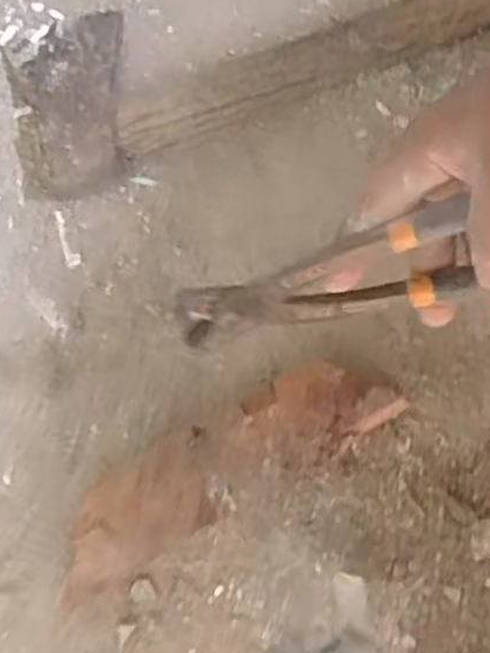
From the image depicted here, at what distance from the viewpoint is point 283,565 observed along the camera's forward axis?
1.619 feet

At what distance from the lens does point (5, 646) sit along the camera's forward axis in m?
0.502

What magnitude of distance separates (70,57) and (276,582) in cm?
32.0

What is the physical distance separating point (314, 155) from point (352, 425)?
160 mm

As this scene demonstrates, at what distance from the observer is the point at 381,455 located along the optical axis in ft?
1.614

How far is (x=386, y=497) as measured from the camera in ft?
1.609

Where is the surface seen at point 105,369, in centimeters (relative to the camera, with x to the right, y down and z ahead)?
(-7.7, 2.2, 50.8)

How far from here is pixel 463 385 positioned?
49.3 cm

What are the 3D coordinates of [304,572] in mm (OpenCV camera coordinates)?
(33, 129, 491)

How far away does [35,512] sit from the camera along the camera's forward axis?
50.3 cm

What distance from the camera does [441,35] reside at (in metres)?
0.490

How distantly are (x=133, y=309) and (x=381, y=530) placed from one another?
0.184 meters

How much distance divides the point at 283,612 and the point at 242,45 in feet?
1.063

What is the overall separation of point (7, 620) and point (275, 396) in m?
0.187

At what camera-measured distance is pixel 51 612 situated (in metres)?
0.500

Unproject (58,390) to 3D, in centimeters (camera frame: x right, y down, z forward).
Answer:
(-10.2, 3.3, 50.8)

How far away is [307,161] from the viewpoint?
1.669ft

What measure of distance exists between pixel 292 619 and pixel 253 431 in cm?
10.9
